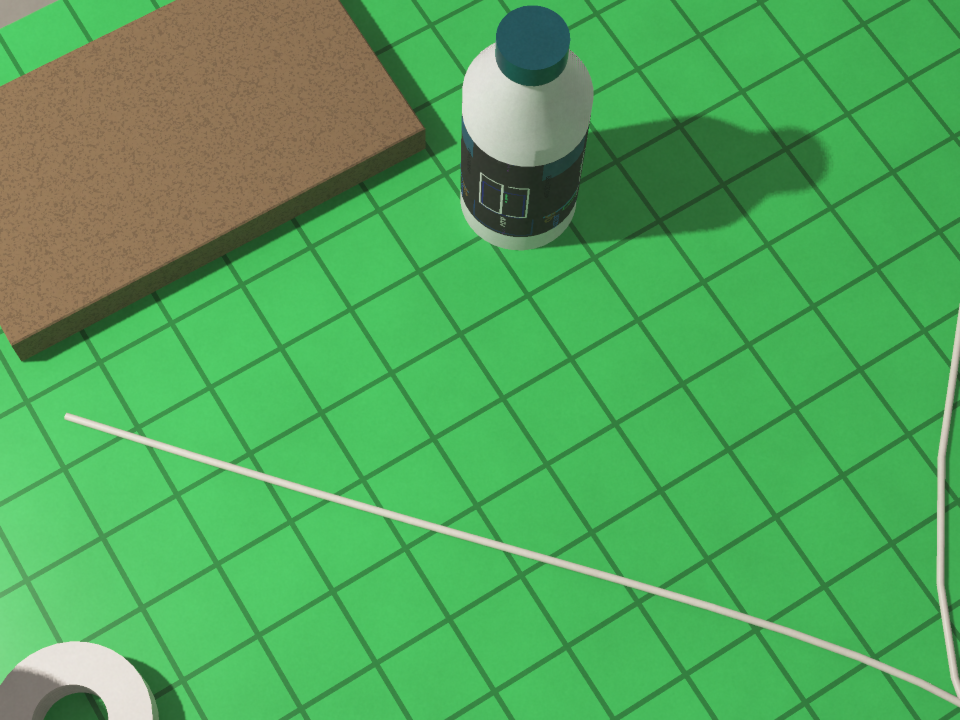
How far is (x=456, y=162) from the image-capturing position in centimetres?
83.7

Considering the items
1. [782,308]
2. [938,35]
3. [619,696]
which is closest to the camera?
[619,696]

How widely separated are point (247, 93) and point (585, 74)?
7.09 inches

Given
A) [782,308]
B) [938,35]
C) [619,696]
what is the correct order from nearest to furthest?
[619,696]
[782,308]
[938,35]

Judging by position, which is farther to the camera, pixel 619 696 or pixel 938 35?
pixel 938 35

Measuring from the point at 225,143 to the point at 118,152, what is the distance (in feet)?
0.16

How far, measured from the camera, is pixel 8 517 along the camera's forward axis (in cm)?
76.9

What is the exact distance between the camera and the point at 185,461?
0.78 metres

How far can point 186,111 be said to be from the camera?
2.688 ft

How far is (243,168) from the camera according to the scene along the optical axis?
2.654 ft

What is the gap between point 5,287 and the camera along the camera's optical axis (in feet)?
2.58

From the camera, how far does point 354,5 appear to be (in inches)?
34.12

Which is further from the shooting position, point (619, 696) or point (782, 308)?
point (782, 308)

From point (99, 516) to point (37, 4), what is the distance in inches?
50.78

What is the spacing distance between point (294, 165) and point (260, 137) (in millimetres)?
22

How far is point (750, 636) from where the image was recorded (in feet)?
2.48

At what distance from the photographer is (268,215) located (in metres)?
0.81

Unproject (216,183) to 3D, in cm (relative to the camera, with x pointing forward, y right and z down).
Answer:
(80.6, -12.3, -8.2)

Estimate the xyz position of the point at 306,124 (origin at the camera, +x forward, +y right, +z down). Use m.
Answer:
(0.818, -0.082, -0.112)

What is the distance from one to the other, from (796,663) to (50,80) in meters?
0.44

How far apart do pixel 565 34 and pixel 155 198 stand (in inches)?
8.70

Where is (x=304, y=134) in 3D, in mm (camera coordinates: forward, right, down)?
(816, -83, -107)
